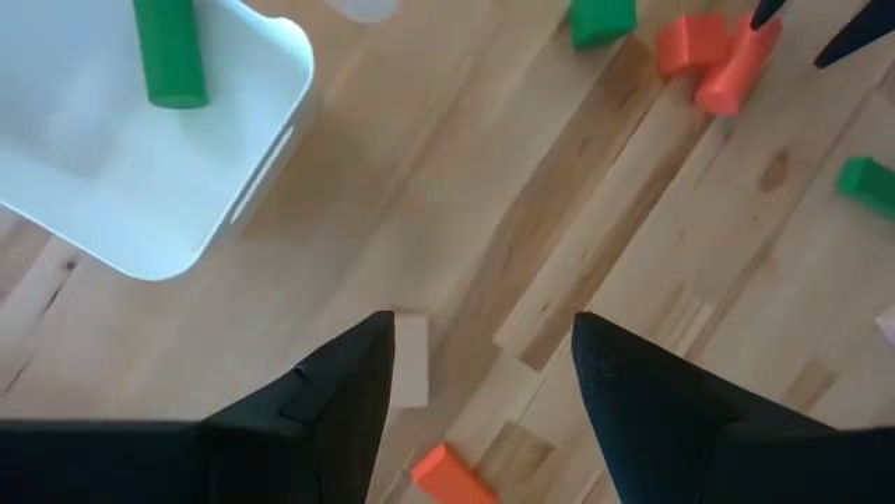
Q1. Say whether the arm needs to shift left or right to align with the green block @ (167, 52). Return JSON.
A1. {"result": "left"}

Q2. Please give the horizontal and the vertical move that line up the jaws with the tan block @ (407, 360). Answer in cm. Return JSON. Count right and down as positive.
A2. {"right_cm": -3.9, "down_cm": 11.4}

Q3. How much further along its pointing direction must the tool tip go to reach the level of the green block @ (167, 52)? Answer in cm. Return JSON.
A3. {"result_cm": 17.0}

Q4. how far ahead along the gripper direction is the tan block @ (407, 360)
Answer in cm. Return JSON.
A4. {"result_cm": 16.5}

